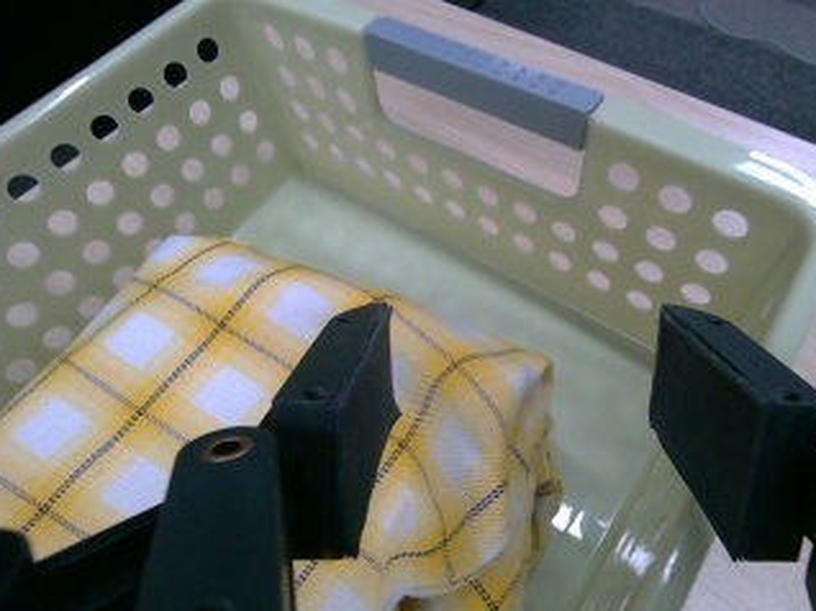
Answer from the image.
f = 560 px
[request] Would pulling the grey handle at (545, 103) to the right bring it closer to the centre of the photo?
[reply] no
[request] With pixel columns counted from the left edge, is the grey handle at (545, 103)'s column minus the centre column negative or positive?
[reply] positive
